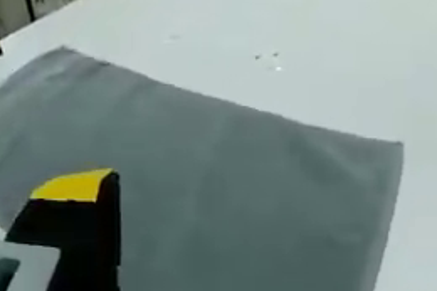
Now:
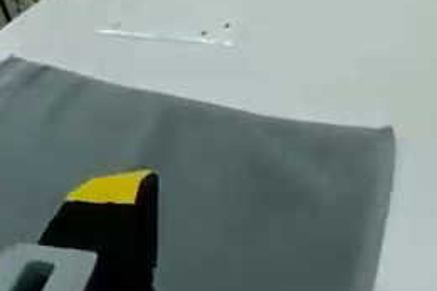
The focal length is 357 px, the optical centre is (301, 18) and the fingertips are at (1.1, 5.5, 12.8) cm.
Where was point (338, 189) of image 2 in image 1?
[362, 182]
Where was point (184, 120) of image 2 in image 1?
[237, 122]
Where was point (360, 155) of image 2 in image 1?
[378, 161]
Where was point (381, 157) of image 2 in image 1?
[393, 166]
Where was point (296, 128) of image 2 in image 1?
[332, 138]
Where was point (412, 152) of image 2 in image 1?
[412, 166]
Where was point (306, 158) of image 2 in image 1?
[339, 160]
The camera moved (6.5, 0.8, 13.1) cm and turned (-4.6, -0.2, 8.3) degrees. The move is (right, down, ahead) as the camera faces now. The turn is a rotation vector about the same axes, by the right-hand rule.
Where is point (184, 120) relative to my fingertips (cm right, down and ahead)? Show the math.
Match in image 1: (237, 122)
Lens distortion: too large to triangulate
Depth ≈ 33.4 cm
Right of the camera ≈ -11.7 cm
Down from the camera ≈ 10.2 cm
Offset = (right, down, depth) − fingertips = (-11.7, 10.2, 33.4) − (1.1, 5.5, 12.8) = (-12.8, 4.7, 20.6) cm
Between the fingers? no
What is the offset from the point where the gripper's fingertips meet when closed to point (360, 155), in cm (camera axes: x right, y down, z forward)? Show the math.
Match in image 1: (378, 161)
Lens distortion: noticeable, but triangulation still works here
With the camera's turn undone = (378, 161) rotated by (4.6, 0.2, -8.3) degrees = (395, 117)
Parallax in y = 117 − 155 = -38 px
Pixels from centre = 117 − 18 = 99 px
Depth = (focal length × move down − pixels from centre × move ahead) ÷ parallax = (357 × 0.8 − 99 × 13.1) ÷ (-38) = (285.6 − 1296.9) ÷ (-38) = -1011.3 ÷ (-38) = 26.6 cm
Right of the camera ≈ 4.7 cm
Down from the camera ≈ 10.9 cm
Offset = (right, down, depth) − fingertips = (4.7, 10.9, 26.6) − (1.1, 5.5, 12.8) = (3.6, 5.4, 13.8) cm
Between the fingers? no
